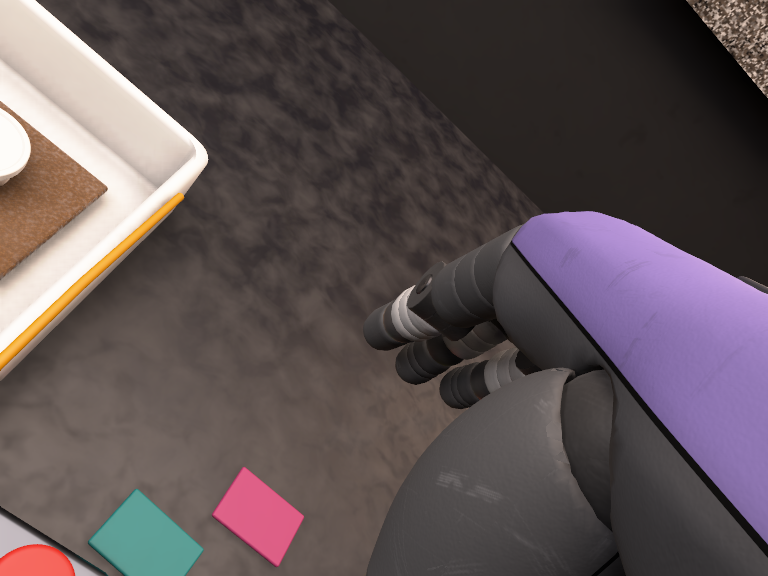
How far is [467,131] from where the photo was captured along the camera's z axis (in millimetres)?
1528

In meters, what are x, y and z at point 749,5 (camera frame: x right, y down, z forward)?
(0.634, -0.490, 1.104)

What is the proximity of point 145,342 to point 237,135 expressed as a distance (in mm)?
354

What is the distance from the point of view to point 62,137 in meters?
0.692

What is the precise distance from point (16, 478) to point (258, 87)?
0.642 metres

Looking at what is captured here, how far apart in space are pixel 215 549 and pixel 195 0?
78.2 cm

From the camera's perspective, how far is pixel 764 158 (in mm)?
1363

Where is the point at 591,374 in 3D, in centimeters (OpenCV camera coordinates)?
(2.8, 1.2, 8.6)

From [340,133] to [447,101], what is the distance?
54.6cm

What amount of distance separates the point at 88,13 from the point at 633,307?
90.7 centimetres

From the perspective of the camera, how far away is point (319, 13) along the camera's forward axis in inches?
46.09

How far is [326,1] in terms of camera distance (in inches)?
47.55

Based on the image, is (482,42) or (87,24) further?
(482,42)

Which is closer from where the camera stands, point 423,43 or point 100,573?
point 100,573

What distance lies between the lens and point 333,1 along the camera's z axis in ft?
4.687

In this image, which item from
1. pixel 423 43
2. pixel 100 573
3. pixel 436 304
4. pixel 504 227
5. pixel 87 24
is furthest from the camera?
pixel 423 43

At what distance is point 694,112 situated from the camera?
4.419ft

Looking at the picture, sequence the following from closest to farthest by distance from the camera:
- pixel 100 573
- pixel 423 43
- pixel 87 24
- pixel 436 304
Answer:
1. pixel 436 304
2. pixel 100 573
3. pixel 87 24
4. pixel 423 43

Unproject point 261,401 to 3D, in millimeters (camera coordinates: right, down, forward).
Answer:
(-135, 125, 701)

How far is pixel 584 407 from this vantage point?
0.080m

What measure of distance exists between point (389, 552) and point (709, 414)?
0.161 feet

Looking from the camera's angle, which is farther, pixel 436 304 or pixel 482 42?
pixel 482 42

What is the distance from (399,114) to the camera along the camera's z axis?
1179mm
